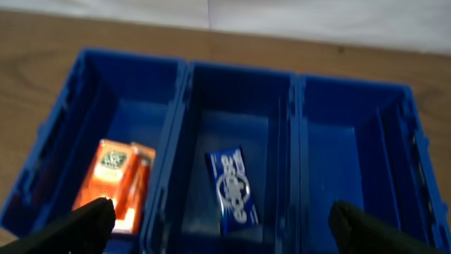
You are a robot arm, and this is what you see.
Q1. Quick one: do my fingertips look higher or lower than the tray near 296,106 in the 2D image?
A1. Lower.

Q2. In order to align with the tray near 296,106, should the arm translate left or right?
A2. right

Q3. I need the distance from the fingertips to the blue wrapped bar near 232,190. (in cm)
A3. 11.9

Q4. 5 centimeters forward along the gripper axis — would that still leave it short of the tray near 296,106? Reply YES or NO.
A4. YES.

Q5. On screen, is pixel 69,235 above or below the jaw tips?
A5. Below.

